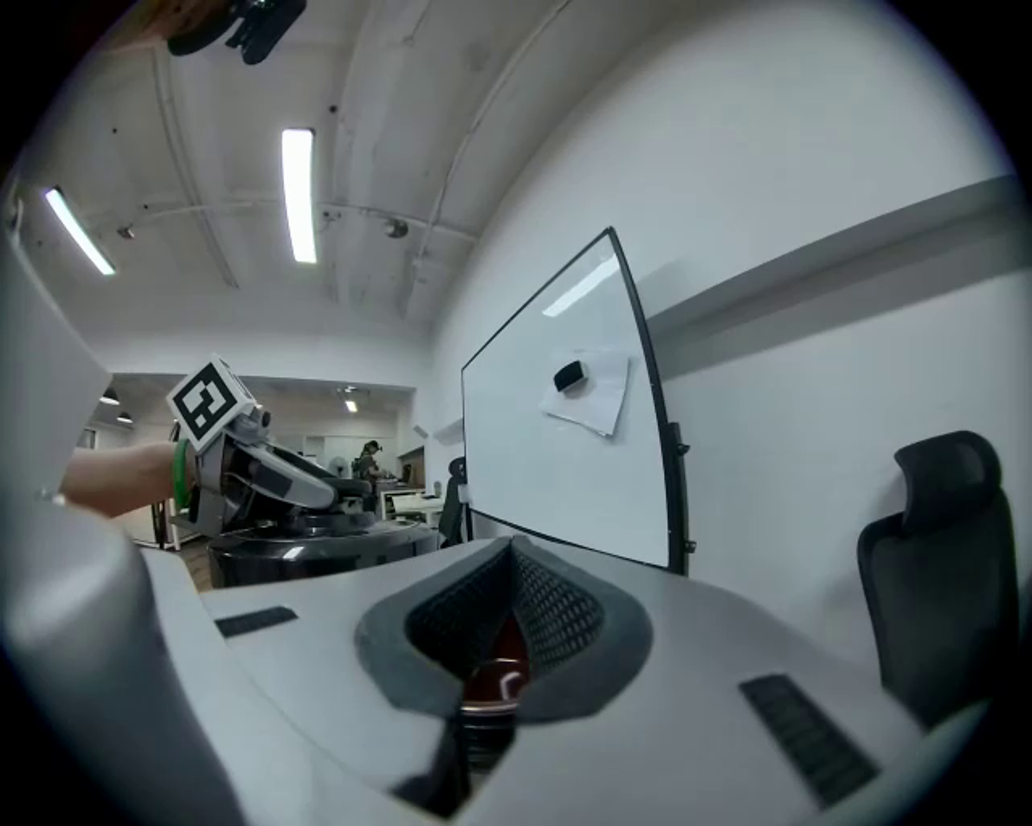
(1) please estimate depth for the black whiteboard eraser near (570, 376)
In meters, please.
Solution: The camera is 0.666 m from the black whiteboard eraser near (570, 376).
